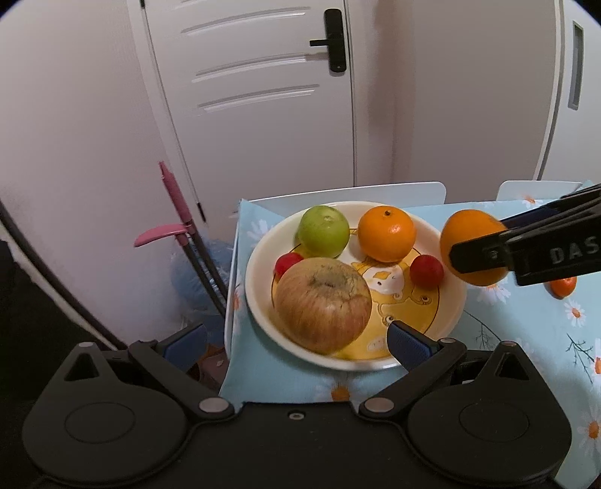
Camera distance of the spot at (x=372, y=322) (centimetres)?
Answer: 23.6 cm
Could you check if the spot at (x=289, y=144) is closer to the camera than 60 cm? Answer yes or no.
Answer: no
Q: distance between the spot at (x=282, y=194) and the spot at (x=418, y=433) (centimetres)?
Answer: 133.2 cm
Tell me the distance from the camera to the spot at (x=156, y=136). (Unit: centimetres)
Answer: 99.3 cm
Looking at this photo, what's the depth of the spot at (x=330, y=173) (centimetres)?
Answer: 126.6 cm
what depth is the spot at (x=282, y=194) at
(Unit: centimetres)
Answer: 132.8 cm
